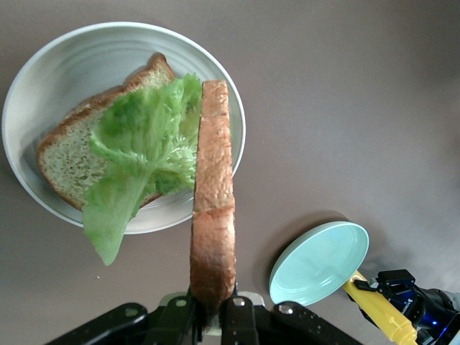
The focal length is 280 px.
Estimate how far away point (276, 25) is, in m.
0.261
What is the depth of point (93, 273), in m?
0.328
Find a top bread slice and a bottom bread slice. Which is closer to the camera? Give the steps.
Top bread slice: pixel (213, 208), depth ≈ 11.8 cm
Bottom bread slice: pixel (68, 155), depth ≈ 22.5 cm
Comparison: 11.8 < 22.5
Closer: top bread slice
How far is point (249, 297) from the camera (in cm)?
13.1
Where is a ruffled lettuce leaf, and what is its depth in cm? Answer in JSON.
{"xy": [141, 155], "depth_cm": 23.1}
